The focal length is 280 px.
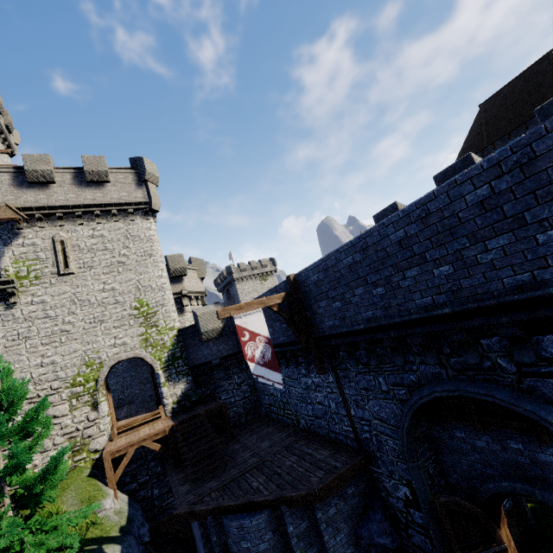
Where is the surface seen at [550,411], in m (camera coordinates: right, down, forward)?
(5.12, 2.53, 5.16)

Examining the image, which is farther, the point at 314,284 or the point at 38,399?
the point at 38,399

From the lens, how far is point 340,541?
29.7 feet

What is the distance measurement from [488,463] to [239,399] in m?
13.9

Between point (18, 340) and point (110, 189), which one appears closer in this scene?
point (18, 340)

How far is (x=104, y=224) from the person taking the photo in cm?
1850

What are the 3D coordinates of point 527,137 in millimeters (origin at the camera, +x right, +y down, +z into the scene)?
(4071, -2249, 4484)

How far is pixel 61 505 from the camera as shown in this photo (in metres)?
11.5

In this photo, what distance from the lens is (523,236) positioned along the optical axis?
15.6 feet

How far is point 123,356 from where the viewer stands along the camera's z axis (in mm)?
16703

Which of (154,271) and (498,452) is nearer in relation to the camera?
(498,452)

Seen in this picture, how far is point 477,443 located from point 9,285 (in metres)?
21.8

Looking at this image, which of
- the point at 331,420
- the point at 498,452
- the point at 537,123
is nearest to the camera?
the point at 498,452

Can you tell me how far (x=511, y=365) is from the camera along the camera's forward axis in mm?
5672

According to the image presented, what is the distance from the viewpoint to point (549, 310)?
185 inches

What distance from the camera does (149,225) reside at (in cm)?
1981

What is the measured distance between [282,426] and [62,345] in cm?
1318

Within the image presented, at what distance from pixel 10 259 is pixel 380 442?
20.9 meters

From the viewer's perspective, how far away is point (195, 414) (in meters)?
15.1

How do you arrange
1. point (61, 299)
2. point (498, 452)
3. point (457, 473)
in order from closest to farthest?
point (498, 452) < point (457, 473) < point (61, 299)

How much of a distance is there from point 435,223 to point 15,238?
2134 centimetres

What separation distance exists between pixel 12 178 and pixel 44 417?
602 inches

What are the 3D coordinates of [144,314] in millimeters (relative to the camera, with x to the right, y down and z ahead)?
(-8556, 2497, 17953)
